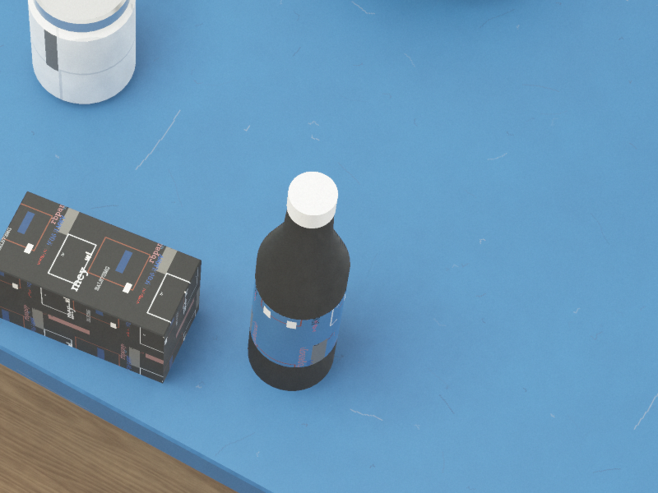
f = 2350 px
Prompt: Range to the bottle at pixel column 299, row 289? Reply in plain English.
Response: By my estimate, the bottle at pixel column 299, row 289 is 1.48 m from the camera.

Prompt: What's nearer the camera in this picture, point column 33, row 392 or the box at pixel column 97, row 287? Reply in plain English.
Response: Comparing point column 33, row 392 and the box at pixel column 97, row 287, the smaller distance from the camera belongs to the box at pixel column 97, row 287.

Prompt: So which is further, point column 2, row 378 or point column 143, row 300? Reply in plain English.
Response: Of point column 2, row 378 and point column 143, row 300, the one with the larger depth is point column 2, row 378.

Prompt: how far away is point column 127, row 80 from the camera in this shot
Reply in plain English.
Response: The depth of point column 127, row 80 is 1.70 m.

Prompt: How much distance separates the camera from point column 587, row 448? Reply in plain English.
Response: The photo places point column 587, row 448 at a depth of 1.61 m.

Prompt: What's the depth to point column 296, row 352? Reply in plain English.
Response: Seen from the camera, point column 296, row 352 lies at a depth of 1.55 m.

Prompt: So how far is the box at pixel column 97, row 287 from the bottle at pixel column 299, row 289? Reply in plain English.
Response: Measured in 3D, the distance from the box at pixel column 97, row 287 to the bottle at pixel column 299, row 289 is 0.15 m.

